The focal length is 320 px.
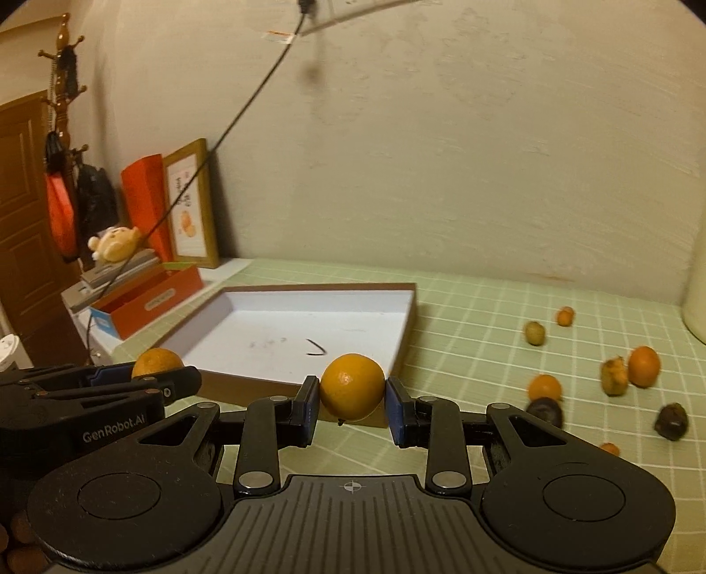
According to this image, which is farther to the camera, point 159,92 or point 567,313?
point 159,92

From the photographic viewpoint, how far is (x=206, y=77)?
63.5 cm

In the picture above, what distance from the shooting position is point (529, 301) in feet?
1.393

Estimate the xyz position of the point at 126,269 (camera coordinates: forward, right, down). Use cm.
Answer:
(84.4, -69.5, -10.8)

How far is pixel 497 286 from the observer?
47.5cm

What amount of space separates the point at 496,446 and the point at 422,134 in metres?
0.515

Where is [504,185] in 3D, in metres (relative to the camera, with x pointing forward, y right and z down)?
(0.446, 0.234, -0.183)

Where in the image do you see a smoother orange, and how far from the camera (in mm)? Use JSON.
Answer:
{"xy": [352, 385], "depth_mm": 130}

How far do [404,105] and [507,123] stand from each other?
17.0 centimetres

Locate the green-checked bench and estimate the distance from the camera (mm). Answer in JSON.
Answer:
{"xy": [477, 318], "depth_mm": 413}

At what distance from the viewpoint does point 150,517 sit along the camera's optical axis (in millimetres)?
40

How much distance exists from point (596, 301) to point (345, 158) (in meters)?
0.489

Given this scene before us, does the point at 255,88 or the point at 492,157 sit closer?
the point at 492,157

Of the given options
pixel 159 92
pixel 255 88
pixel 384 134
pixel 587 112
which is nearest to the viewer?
pixel 587 112

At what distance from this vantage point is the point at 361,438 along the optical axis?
0.903 feet

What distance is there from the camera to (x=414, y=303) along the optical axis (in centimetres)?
41.2

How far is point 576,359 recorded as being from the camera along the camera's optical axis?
30.5 centimetres

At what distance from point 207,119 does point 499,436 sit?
90.8cm

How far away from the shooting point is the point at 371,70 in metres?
0.458
